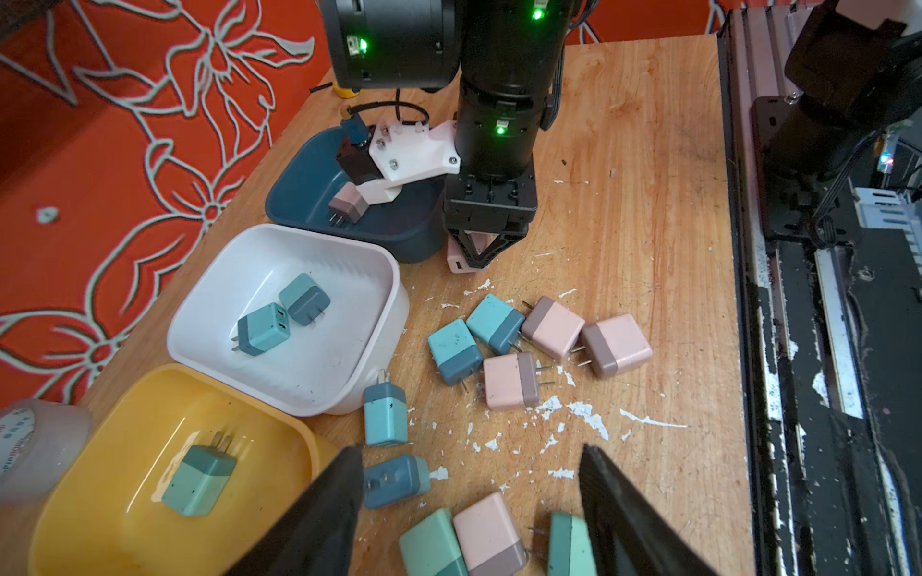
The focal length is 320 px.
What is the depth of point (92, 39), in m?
0.38
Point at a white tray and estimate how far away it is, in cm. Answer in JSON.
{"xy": [312, 377], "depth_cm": 34.9}
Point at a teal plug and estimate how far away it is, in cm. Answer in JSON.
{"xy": [206, 466], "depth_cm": 29.8}
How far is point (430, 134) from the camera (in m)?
0.24
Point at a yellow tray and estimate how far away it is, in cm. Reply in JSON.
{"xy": [107, 529], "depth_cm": 30.2}
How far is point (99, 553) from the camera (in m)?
0.28
